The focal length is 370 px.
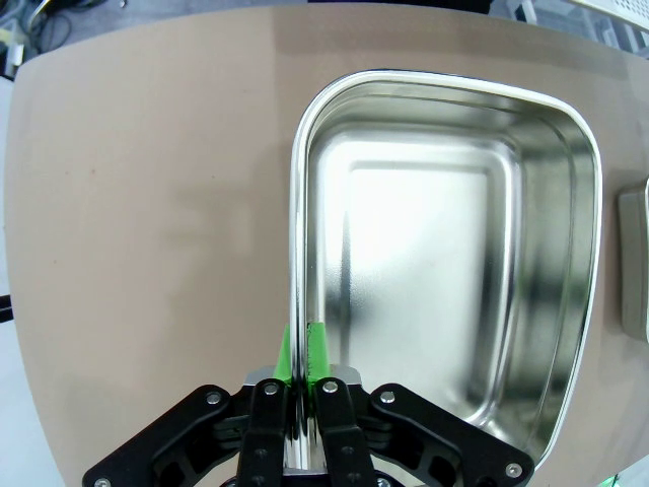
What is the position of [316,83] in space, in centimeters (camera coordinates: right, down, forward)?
(0.0, -14.0, 28.6)

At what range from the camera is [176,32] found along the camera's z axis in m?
0.279

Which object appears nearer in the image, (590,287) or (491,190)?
(590,287)

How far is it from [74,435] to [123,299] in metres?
0.184

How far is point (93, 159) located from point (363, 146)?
0.241 metres

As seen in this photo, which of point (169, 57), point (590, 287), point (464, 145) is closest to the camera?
point (590, 287)

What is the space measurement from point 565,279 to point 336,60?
0.244 meters

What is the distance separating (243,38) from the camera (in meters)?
0.281

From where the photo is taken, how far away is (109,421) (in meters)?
0.305

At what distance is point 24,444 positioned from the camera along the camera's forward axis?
496 mm

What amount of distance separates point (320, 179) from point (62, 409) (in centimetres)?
35.8

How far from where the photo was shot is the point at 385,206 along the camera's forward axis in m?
0.233

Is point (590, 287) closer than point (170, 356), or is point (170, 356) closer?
point (590, 287)

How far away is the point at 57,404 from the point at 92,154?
0.264m

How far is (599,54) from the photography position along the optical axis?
0.286m

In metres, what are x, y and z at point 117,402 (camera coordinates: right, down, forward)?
(-0.195, 0.148, 0.303)

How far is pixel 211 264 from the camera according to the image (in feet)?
0.968

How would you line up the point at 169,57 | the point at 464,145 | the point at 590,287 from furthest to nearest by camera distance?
the point at 169,57 → the point at 464,145 → the point at 590,287

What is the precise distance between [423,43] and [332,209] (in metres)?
0.190

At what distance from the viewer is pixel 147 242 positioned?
29.3 cm

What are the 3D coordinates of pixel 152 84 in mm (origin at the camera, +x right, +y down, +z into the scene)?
(-146, -148, 282)

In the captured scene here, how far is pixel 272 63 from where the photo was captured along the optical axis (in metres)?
0.283
